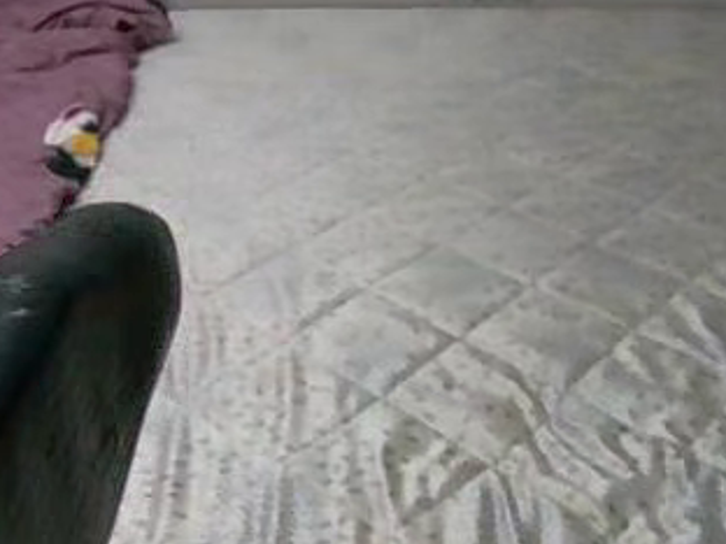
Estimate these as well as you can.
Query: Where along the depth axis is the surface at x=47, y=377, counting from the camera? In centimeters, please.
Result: 7.3 cm
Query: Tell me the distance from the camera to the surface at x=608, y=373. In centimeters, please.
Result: 68.8 cm
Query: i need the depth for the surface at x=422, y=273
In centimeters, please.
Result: 79.3 cm
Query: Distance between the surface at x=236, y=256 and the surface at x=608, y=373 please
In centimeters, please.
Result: 32.5 cm
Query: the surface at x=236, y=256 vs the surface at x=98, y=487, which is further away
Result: the surface at x=236, y=256
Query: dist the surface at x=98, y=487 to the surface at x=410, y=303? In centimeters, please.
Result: 67.2 cm
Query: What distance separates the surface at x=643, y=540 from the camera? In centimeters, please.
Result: 56.5 cm
